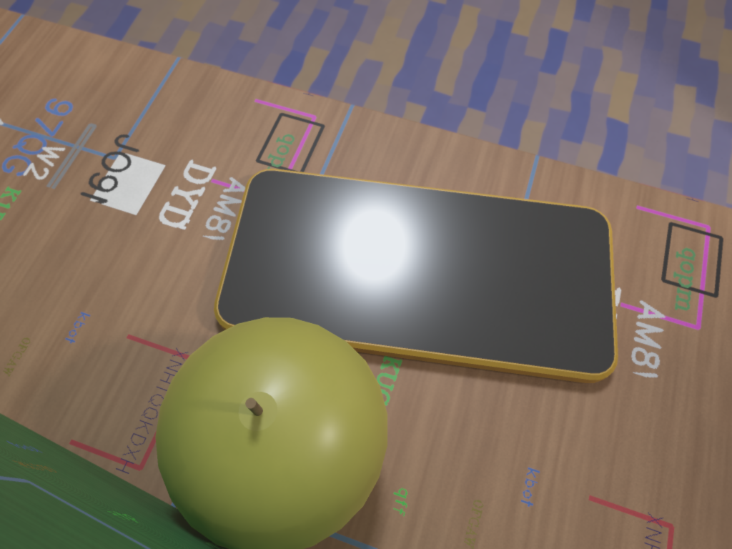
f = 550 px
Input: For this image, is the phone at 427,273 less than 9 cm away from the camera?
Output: nope
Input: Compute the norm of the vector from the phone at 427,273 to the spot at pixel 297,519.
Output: approx. 10.7 cm
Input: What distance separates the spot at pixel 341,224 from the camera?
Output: approx. 22.5 cm
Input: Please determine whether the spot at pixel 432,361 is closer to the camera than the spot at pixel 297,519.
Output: nope
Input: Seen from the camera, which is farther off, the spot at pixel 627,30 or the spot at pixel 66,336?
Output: the spot at pixel 627,30
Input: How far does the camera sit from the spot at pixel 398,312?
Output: approx. 20.9 cm
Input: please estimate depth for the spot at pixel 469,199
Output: approx. 23.0 cm
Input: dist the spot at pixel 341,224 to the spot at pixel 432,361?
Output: approx. 6.6 cm
